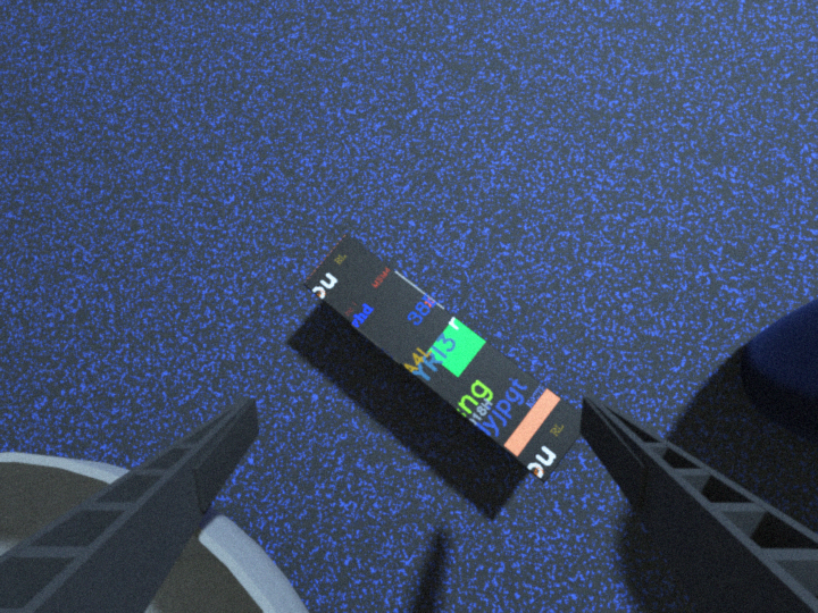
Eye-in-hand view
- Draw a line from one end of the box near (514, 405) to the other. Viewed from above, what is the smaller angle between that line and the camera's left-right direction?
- 39 deg.
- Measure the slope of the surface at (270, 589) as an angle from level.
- 76 deg.
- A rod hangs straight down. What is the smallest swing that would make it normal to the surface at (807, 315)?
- 81 deg.
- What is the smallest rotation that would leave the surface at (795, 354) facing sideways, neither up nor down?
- 8 deg.
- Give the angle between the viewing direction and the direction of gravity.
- 12 deg.
